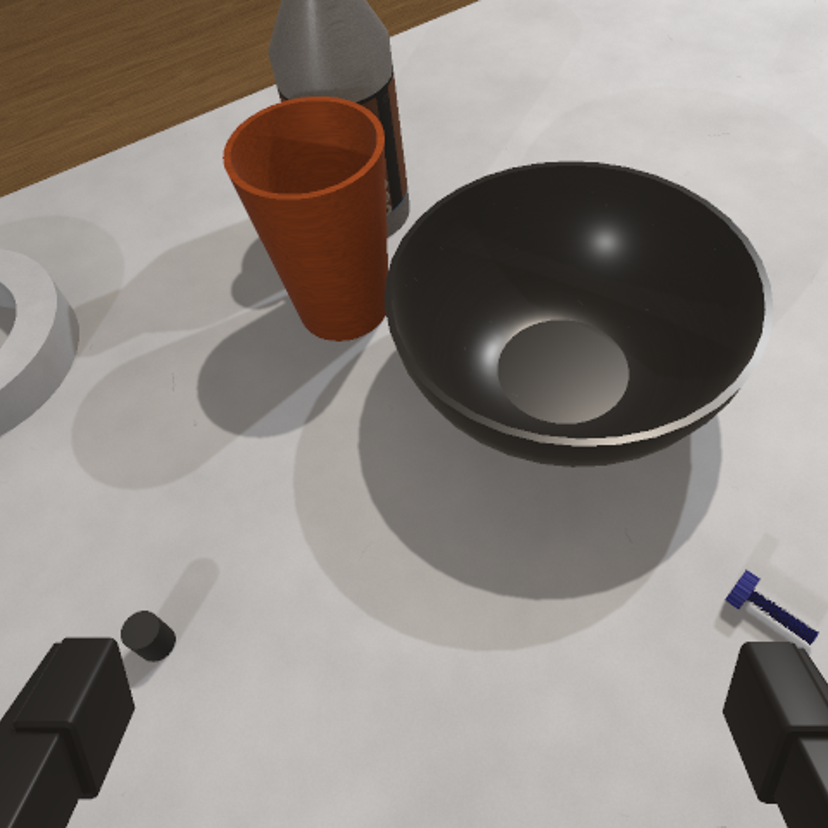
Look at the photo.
lateral delta fingertips to the bolt at (768, 606)
(A) right 12.5 cm
(B) left 12.5 cm
A
What's the planar correction from the current tool axis to the bottle at (345, 68)?
(A) right 3.8 cm, up 6.1 cm
(B) left 3.8 cm, up 6.1 cm
(C) left 3.8 cm, down 6.1 cm
(D) right 3.8 cm, down 6.1 cm
B
What advance is still needed to bring the fingertips level with the bottle at (345, 68)?
(A) 16.6 cm
(B) 28.4 cm
B
Which one is the hand closer to, the roll of tape at (0, 380) or the cup at (326, 225)?
(A) the cup
(B) the roll of tape
A
